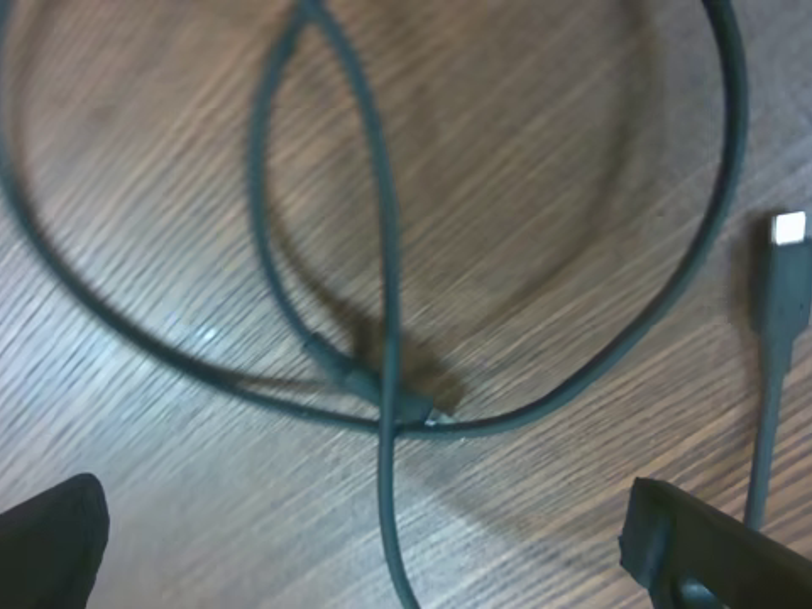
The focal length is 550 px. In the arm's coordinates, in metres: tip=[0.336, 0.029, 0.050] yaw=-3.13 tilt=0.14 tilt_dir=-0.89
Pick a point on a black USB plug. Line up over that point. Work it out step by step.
Black USB plug: at (787, 264)
Where the gripper would land: (393, 363)
Error right in the image: about 0.094 m
Error up in the image: about 0.031 m
Image right, in the arm's axes = (cos(yaw), sin(yaw)) = (cos(-3.13), sin(-3.13)) = (-1.000, -0.012)
Image up, in the arm's axes = (-sin(yaw), cos(yaw)) = (0.012, -1.000)
Move = error right * image right + error up * image up = 0.094 * (-1.000, -0.012) + 0.031 * (0.012, -1.000) = (-0.094, -0.032) m
Target = tip + move = (0.336, 0.029) + (-0.094, -0.032) = (0.242, -0.003) m
Distance to move = sqrt((-0.094)^2 + (-0.032)^2) = 0.099 m
Lined up before moving (within 0.02 m)? 0.099 >= 0.02, so no
